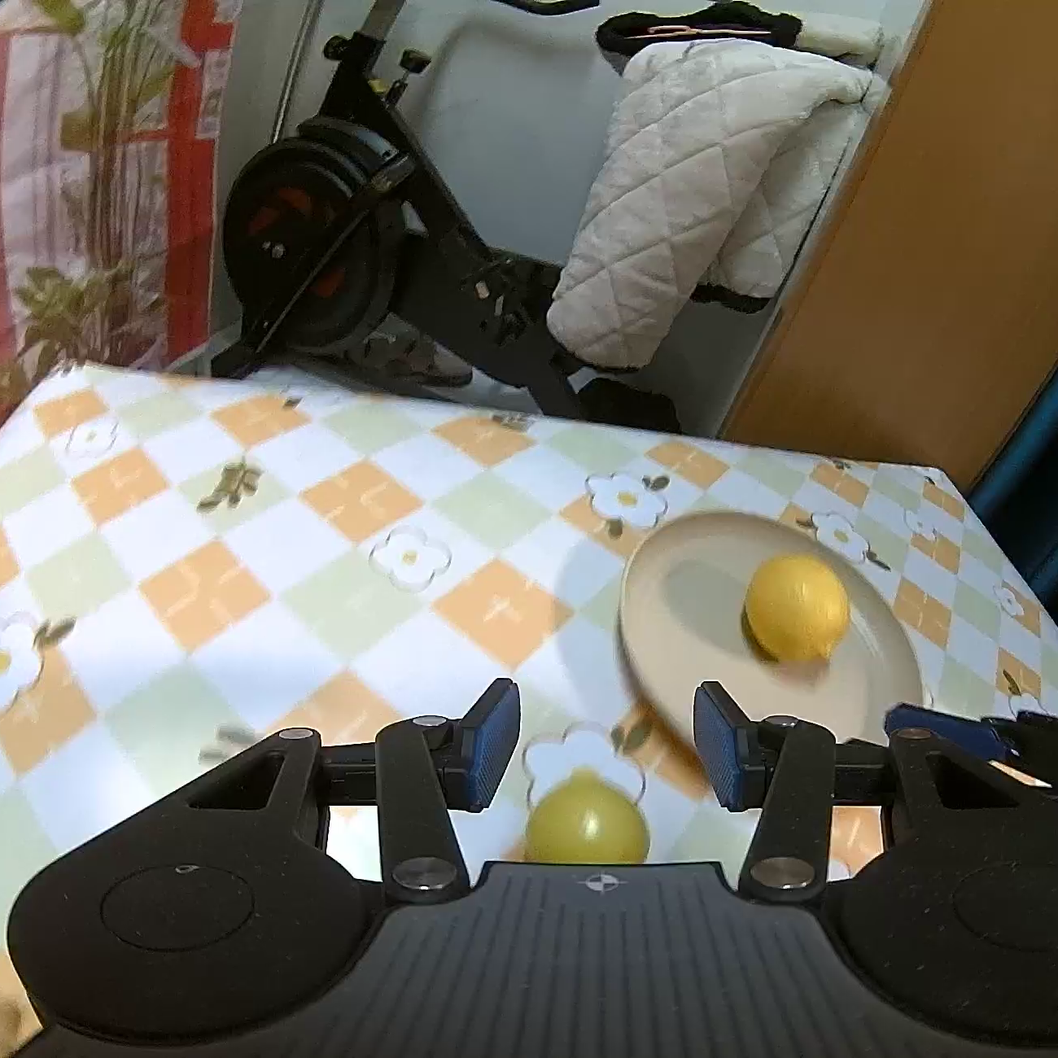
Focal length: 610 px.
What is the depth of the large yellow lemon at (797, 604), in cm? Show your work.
Real size ~ 5.9 cm
Endpoints: (797, 554), (797, 661)
Size in pixels = 661 - 554 = 107 px
Distance = focal length * real size / size in pixels = 610 * 5.9 / 107 = 33.6 cm
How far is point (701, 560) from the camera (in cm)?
37.4
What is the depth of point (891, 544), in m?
0.480
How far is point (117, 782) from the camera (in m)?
0.180
